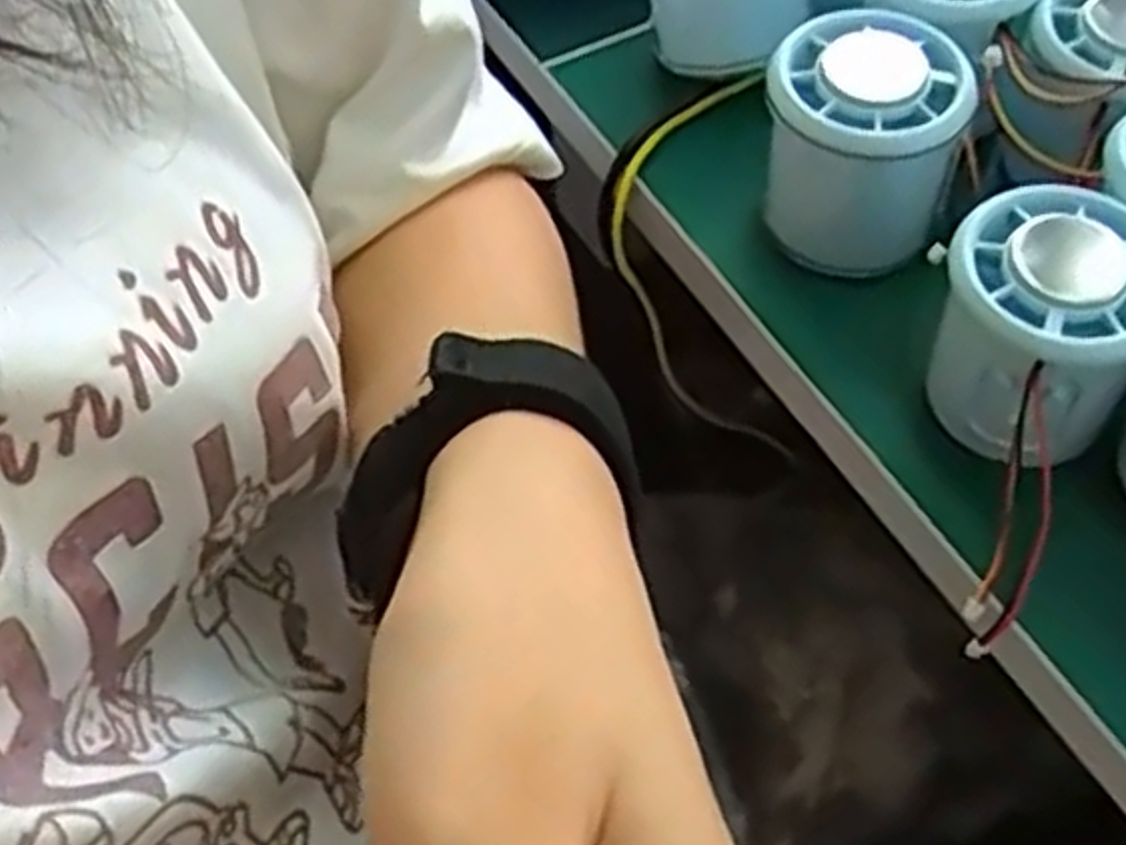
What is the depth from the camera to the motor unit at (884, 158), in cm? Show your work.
Edges: (868, 8), (868, 278)
Physical size across the line of sight ≈ 7.9 cm
Size in the image = 278 - 8 = 270 px
Focal length ≈ 1270 px
Depth = focal length · physical size / size in the image = 1270 · 7.9 / 270 = 37.2 cm
